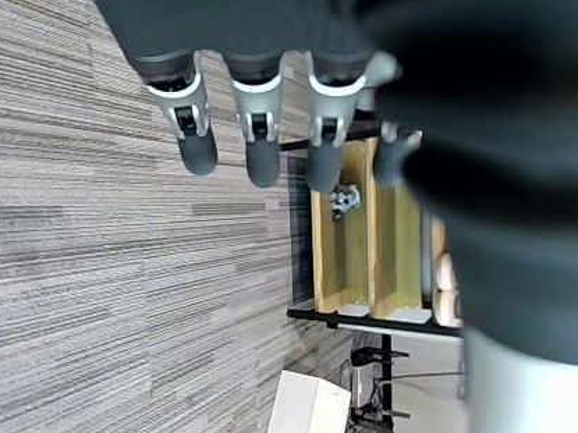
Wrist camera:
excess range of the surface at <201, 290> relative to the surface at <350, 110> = 916 millimetres
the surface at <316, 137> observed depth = 164 millimetres
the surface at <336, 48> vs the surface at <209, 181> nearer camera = the surface at <336, 48>
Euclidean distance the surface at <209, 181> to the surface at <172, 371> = 447 millimetres
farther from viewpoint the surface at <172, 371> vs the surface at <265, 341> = the surface at <265, 341>
